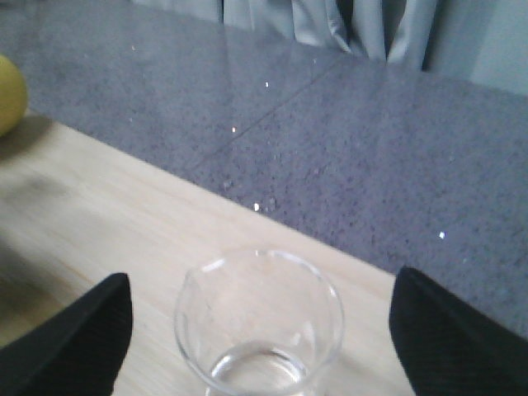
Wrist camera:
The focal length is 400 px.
The lemon at (7, 94): offset from the fingertips, in the hand frame?
A) right 17 cm, down 3 cm, forward 18 cm
B) left 17 cm, up 3 cm, forward 18 cm
C) right 17 cm, up 3 cm, forward 18 cm
D) left 17 cm, down 3 cm, forward 18 cm

B

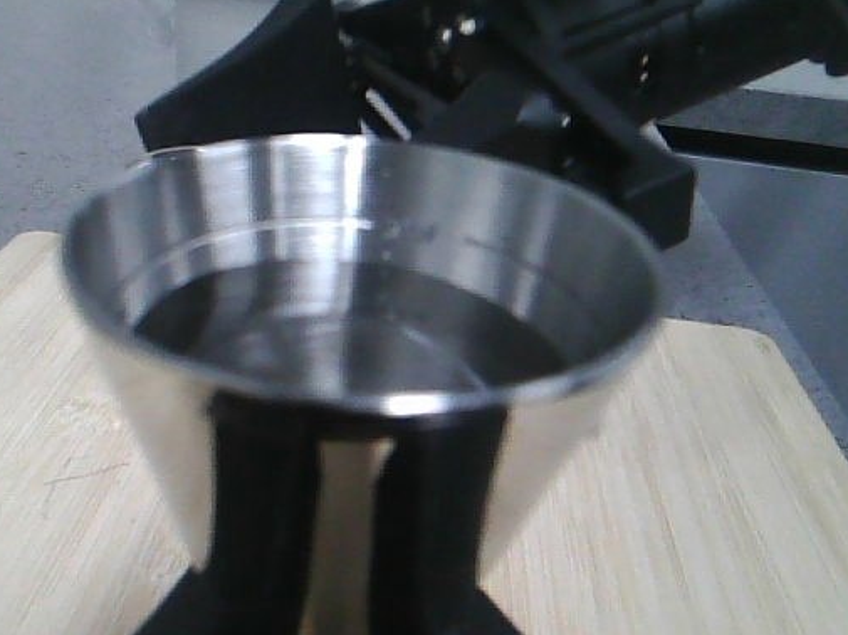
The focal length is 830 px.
The jigger at (360, 288): offset from the fingertips, in the hand frame?
A) right 0 cm, up 5 cm, back 2 cm
B) right 0 cm, down 5 cm, back 2 cm

A

